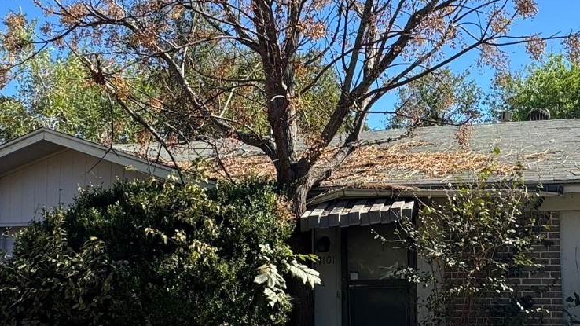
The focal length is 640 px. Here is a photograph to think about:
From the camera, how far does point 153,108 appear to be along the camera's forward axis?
7.19m

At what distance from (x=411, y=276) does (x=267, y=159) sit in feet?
9.74

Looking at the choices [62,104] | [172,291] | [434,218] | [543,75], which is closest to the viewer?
[172,291]

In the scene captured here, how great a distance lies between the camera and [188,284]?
19.0 ft

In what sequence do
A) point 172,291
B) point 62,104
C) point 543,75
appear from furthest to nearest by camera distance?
point 543,75 → point 62,104 → point 172,291

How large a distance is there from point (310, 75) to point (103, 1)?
8.35 feet

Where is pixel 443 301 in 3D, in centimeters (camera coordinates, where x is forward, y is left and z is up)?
(650, -161, -146)

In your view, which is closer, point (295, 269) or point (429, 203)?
point (295, 269)

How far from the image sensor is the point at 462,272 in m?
6.35

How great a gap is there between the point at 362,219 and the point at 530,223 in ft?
5.78

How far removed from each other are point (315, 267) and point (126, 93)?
3000 millimetres

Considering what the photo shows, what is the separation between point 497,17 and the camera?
6.84m

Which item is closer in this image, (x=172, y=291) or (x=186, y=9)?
(x=172, y=291)

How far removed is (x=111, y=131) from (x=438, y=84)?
153 inches

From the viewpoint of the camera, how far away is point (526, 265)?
617cm

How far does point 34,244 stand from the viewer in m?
6.31

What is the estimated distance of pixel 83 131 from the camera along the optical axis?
22.1m

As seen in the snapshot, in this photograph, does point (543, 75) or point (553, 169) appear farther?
point (543, 75)

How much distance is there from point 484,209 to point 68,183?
5.72 m

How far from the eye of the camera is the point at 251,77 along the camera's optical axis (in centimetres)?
819

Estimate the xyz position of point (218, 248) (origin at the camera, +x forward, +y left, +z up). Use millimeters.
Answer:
(5927, 631, -783)

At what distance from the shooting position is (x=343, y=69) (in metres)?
7.23

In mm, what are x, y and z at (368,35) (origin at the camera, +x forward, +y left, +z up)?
(7146, -892, 1425)
